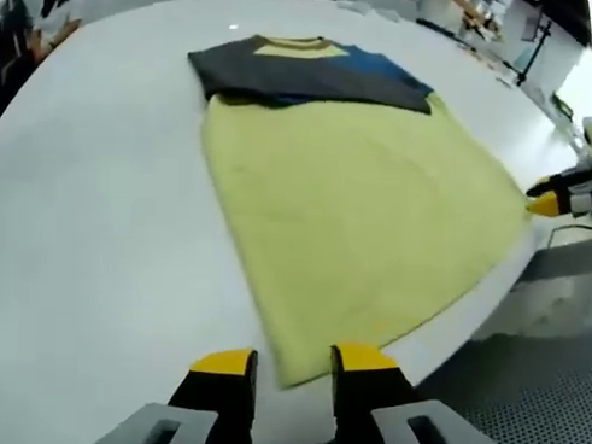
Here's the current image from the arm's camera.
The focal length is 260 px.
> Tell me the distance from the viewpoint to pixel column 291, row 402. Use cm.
10.7 cm
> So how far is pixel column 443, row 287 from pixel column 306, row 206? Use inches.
4.4 in
